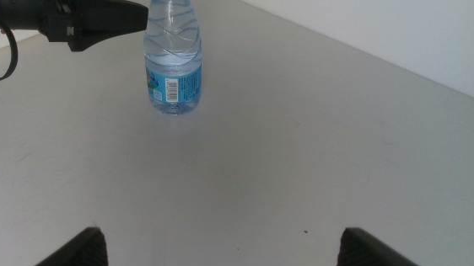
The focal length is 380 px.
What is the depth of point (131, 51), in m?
0.567
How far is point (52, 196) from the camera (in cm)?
37.6
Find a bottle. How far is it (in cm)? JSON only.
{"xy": [173, 49], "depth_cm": 40.3}
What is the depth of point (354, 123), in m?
0.465
